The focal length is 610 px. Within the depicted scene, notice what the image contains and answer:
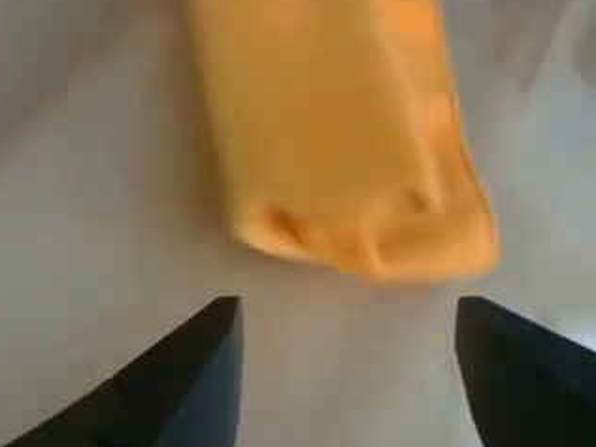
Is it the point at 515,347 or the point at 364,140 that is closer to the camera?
the point at 515,347

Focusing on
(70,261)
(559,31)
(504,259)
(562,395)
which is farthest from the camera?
(559,31)

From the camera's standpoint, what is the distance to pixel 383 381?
0.640 ft

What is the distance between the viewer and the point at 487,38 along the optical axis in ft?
0.898

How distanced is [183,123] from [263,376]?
0.076 metres

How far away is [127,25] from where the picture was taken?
0.178 meters

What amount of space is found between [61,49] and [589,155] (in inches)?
9.51

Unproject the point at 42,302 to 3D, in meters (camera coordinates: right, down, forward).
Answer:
(-0.061, 0.019, 0.147)

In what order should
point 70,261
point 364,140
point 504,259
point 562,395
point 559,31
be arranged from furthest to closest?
1. point 559,31
2. point 504,259
3. point 364,140
4. point 70,261
5. point 562,395

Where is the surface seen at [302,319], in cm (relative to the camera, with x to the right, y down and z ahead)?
(0.1, 2.9, 18.5)

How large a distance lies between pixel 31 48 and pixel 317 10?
82 mm

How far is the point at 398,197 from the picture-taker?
0.177 m

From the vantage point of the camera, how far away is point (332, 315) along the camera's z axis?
0.627 feet

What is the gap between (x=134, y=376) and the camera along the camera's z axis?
7.3 centimetres

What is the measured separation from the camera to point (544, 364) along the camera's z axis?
0.078m

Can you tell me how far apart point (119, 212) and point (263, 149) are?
0.043 meters

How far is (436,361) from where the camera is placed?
0.684 ft

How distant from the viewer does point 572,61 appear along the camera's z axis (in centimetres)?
30.9

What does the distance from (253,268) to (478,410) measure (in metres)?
0.094

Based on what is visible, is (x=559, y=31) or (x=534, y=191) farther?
(x=559, y=31)

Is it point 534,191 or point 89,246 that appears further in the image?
point 534,191

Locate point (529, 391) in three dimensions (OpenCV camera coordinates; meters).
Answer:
(0.031, 0.022, 0.081)

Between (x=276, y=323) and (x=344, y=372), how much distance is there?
2.7cm
